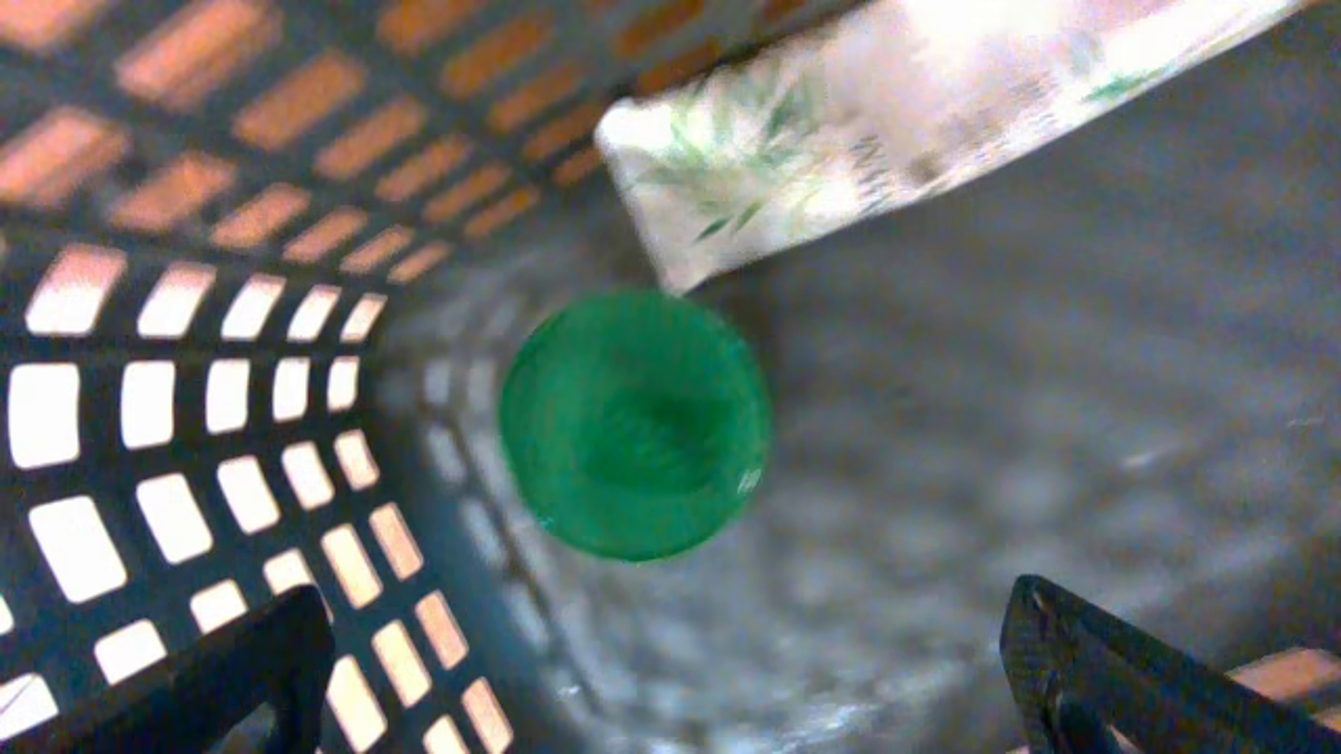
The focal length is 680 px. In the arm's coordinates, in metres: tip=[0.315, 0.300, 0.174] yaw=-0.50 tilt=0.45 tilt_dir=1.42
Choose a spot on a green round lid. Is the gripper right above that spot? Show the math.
Green round lid: at (635, 426)
Spot straight below the gripper: (713, 511)
Error right in the picture ≈ -0.019 m
Error up in the picture ≈ 0.019 m
Picture right, in the arm's axes = (cos(yaw), sin(yaw)) = (cos(-0.50), sin(-0.50)) = (0.878, -0.479)
Picture up, in the arm's axes = (-sin(yaw), cos(yaw)) = (0.479, 0.878)
Move = error right * picture right + error up * picture up = -0.019 * (0.878, -0.479) + 0.019 * (0.479, 0.878) = (-0.008, 0.026) m
New position = tip + move = (0.315, 0.300) + (-0.008, 0.026) = (0.307, 0.326) m
Distance to move = sqrt((-0.008)^2 + 0.026^2) = 0.027 m
Lined up (within 0.02 m)? 0.027 >= 0.02, so no
